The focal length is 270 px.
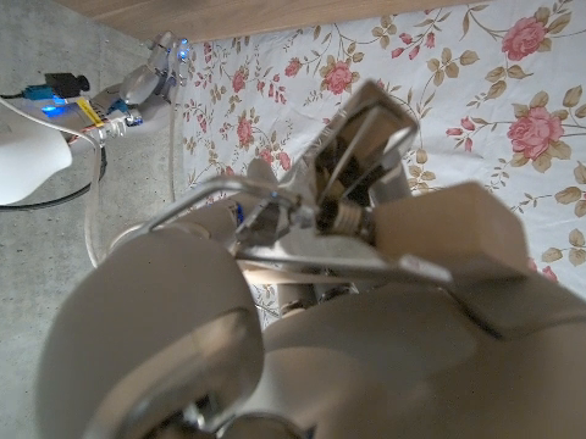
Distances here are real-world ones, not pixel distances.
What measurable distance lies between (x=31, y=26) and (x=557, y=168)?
3.444 feet

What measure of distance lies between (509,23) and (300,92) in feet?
1.200

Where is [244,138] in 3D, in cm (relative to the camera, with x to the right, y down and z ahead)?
(-12.7, -19.7, 72.9)

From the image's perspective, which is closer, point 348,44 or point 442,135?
point 442,135

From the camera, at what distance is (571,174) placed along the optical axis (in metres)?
0.337

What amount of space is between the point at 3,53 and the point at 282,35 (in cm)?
61.3

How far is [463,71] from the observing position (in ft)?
1.345

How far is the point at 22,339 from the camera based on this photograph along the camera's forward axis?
75.5cm

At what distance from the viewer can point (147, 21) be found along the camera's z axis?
0.679 m

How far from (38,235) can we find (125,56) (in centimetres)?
51.0

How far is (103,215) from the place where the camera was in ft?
2.780

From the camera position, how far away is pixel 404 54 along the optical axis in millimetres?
461

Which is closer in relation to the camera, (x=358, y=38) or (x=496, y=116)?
(x=496, y=116)

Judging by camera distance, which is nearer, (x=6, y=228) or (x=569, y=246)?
(x=569, y=246)

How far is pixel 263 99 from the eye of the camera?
2.219ft

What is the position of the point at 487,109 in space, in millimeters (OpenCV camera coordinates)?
(286, -149, 392)

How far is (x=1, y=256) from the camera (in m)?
0.691

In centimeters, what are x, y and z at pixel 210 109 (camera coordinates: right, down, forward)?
(-23.8, -29.5, 80.6)

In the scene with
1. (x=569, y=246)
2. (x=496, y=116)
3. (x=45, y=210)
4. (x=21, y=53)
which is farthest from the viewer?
(x=45, y=210)

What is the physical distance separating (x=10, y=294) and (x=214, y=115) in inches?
26.60

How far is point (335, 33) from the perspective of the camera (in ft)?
1.773

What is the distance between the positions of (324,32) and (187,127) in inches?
20.46

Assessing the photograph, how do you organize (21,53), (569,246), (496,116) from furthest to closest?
(21,53), (496,116), (569,246)
